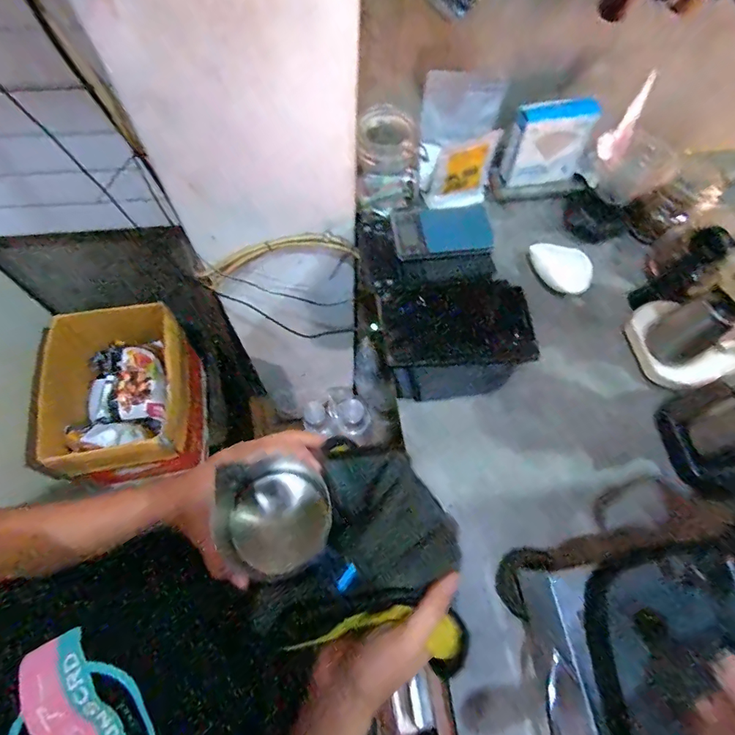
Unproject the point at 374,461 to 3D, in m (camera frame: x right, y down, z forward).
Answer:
(0.006, 0.081, 0.369)

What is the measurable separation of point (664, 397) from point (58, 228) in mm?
1023

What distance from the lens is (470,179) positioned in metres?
0.688

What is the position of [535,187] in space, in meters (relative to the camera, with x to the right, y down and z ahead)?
(0.274, -0.293, 0.703)

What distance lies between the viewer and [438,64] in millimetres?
584

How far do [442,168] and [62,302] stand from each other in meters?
0.783

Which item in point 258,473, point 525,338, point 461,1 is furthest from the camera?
point 525,338

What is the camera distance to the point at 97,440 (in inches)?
31.40

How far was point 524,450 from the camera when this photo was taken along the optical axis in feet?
1.812

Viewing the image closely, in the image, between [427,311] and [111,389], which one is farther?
[111,389]

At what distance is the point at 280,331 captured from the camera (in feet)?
3.292

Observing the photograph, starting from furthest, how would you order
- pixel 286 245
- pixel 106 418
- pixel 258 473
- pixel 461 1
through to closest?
pixel 106 418 > pixel 286 245 > pixel 461 1 > pixel 258 473

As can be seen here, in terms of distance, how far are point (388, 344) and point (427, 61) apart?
0.383 m

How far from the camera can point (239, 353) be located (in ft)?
3.342

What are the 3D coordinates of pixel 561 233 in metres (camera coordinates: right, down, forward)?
(0.313, -0.216, 0.694)

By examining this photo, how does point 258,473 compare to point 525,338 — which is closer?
point 258,473

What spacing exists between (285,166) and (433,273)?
26.6cm

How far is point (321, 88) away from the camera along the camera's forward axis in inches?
21.70

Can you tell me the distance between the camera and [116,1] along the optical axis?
0.386 m

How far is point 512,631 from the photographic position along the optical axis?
0.460 meters

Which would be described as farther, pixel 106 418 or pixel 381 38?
pixel 106 418

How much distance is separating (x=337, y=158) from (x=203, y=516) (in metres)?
0.515

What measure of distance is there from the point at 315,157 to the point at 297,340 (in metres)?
0.478
